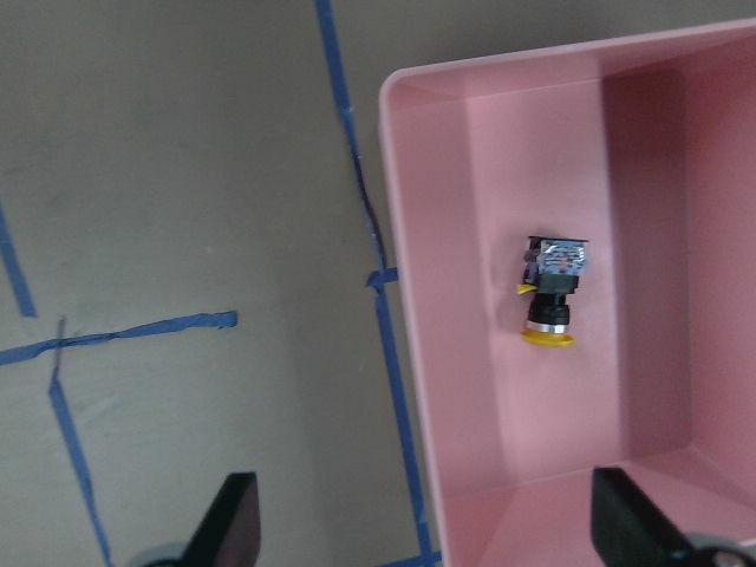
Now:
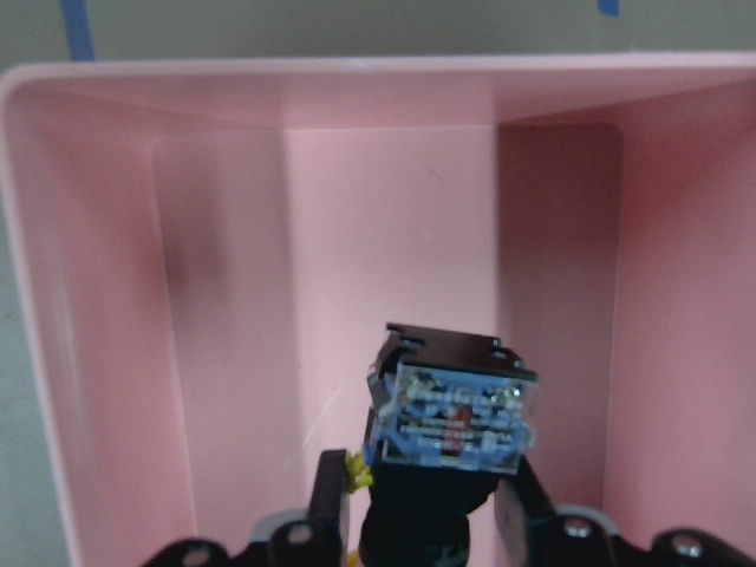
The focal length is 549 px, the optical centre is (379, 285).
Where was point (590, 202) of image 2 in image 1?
[664, 123]
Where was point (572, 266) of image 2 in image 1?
[656, 167]
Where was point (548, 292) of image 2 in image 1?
[642, 187]
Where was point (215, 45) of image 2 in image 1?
[419, 49]
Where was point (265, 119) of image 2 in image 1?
[463, 92]
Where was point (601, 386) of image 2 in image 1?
[682, 248]
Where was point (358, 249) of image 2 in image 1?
[517, 172]
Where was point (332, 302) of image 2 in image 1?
[502, 210]
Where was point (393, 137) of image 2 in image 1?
[534, 95]
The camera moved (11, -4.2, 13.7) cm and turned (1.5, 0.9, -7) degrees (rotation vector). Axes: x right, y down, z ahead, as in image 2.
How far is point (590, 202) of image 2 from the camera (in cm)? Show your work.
Match in image 1: (664, 123)
Lens distortion: small
Corrected for the turn = (664, 123) rotated by (-1.5, -0.9, 7) degrees = (668, 174)
Parallax in x = 668 − 590 = 78 px
Pixels from centre = 668 − 379 = 289 px
Depth = (focal length × move right − pixels from centre × move ahead) ÷ parallax = (549 × 11 − 289 × 13.7) ÷ 78 = (6039 − 3959.3) ÷ 78 = 2079.7 ÷ 78 = 26.7 cm
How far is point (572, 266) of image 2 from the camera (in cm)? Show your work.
Match in image 1: (656, 167)
Lens distortion: small
Corrected for the turn = (656, 167) rotated by (-1.5, -0.9, 7) degrees = (655, 216)
Parallax in x = 655 − 572 = 83 px
Pixels from centre = 655 − 379 = 276 px
Depth = (focal length × move right − pixels from centre × move ahead) ÷ parallax = (549 × 11 − 276 × 13.7) ÷ 83 = (6039 − 3781.2) ÷ 83 = 2257.8 ÷ 83 = 27.2 cm
